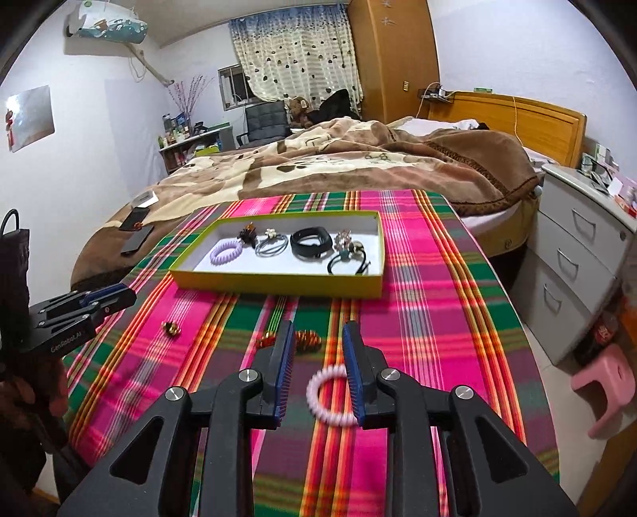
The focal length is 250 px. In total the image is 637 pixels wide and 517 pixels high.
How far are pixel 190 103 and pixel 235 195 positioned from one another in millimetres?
2390

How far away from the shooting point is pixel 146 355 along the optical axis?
220 mm

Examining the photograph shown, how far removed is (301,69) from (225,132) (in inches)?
42.59

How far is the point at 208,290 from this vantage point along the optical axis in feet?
0.992

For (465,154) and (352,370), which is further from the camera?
(465,154)

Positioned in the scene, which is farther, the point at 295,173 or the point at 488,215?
the point at 295,173

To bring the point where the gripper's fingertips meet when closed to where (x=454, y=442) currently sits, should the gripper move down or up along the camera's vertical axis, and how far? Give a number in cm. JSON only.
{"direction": "down", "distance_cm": 1.6}

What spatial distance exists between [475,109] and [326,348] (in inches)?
68.81

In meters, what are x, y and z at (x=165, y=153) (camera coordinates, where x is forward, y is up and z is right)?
(2.048, 1.217, -1.626)

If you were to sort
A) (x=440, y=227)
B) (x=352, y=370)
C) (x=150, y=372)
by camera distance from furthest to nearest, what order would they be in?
(x=440, y=227), (x=150, y=372), (x=352, y=370)

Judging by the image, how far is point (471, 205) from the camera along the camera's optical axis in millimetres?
595

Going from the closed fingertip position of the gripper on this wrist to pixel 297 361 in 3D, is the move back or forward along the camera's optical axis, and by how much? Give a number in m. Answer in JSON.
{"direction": "forward", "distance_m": 0.078}

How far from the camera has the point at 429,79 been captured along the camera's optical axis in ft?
4.789

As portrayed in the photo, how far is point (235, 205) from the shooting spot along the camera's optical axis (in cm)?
54.3

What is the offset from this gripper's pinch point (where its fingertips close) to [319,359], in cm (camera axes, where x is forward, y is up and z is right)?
(7.7, -4.6, 0.1)

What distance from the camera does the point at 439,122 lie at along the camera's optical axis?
1296mm

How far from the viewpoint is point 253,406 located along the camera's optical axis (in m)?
0.068

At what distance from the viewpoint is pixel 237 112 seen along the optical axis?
7.397 feet

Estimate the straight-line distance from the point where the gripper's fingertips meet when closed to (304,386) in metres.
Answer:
0.086

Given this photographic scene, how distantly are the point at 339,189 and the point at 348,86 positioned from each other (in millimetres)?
2225

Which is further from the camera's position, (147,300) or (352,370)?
(147,300)

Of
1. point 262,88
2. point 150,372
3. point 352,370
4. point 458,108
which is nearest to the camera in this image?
point 352,370

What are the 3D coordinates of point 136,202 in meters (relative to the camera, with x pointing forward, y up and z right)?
(0.804, 0.273, -0.761)

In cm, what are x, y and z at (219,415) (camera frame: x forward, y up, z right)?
(5.7, -4.3, -2.8)

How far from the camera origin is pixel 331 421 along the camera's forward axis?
154 mm

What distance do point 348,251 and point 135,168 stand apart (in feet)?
7.526

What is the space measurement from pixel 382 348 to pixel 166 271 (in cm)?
35.0
